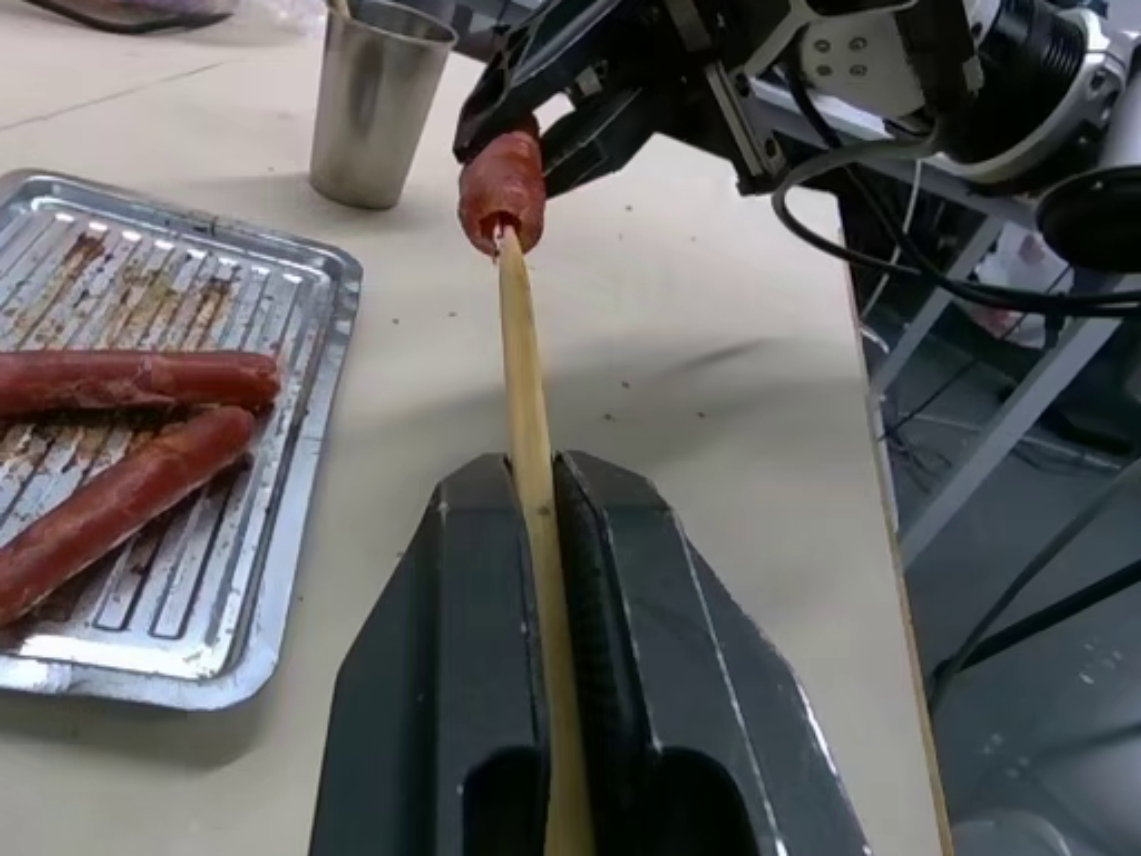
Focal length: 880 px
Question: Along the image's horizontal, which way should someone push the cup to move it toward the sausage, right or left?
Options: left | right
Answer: left

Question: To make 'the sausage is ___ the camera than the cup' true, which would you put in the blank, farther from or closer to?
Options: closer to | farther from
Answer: closer to

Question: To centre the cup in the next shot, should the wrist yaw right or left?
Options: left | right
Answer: left

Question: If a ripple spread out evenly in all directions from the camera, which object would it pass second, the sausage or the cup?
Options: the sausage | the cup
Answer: the cup

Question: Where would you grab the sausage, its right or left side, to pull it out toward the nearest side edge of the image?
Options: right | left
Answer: left

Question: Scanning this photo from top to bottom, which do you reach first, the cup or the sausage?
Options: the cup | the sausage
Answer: the cup

